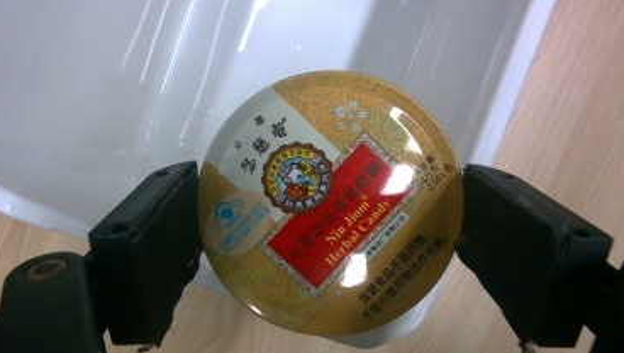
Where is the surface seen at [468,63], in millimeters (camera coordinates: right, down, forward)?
(101, -73, 242)

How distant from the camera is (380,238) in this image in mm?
90

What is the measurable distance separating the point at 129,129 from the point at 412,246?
8.28 inches

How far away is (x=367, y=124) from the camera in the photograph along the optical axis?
87mm

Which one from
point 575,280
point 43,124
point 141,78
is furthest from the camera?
point 141,78

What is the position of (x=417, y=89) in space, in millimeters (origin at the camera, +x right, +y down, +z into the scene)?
(69, -57, 242)

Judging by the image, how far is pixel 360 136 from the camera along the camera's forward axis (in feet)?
0.29

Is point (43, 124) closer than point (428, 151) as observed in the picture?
No

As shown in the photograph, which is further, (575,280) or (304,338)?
(304,338)

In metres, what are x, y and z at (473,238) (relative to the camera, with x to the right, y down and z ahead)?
(0.039, 0.015, 0.091)

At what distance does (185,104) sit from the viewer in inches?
9.48

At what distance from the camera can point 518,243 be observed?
7.7 cm

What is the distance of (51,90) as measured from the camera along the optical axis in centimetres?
15.5

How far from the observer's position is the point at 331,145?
8.7cm

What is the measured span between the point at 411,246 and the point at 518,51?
0.211 ft

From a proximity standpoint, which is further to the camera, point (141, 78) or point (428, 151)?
point (141, 78)

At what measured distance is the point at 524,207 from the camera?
7.5 centimetres

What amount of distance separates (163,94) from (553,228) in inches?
9.13

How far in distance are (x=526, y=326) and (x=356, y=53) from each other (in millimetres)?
200

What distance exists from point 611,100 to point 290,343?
0.26m

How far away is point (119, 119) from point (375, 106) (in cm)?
20.0

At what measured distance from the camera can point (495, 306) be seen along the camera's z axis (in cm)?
24.8

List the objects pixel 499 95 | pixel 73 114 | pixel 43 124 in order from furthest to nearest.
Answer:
pixel 73 114
pixel 43 124
pixel 499 95
